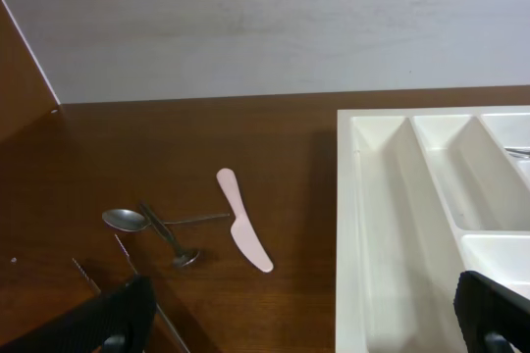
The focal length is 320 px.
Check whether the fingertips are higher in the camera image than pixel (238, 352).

Yes.

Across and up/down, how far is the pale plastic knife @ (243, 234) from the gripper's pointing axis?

Left by 65 millimeters, down by 122 millimeters.

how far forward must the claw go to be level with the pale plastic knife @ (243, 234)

About 194 millimeters.

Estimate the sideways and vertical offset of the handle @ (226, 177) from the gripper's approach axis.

Left by 103 millimeters, down by 106 millimeters.

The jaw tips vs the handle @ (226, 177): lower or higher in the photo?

Lower.

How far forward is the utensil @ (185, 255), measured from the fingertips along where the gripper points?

About 170 millimeters.

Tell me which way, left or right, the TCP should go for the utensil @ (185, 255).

Left.

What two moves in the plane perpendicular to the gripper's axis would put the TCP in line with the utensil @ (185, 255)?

Left by 118 millimeters, down by 130 millimeters.

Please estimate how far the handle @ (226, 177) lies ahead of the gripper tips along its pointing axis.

About 290 millimeters.

